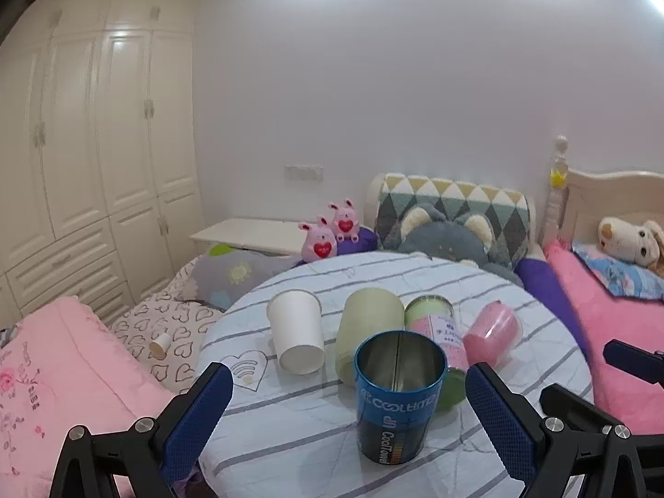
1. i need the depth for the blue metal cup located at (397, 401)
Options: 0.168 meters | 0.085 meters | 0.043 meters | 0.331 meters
0.168 meters
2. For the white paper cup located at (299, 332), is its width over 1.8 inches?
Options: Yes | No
Yes
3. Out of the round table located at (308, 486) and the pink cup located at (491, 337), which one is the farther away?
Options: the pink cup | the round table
the pink cup
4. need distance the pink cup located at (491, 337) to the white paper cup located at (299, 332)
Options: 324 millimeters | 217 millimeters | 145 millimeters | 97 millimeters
217 millimeters
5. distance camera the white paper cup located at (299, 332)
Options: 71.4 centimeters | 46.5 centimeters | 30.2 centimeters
30.2 centimeters
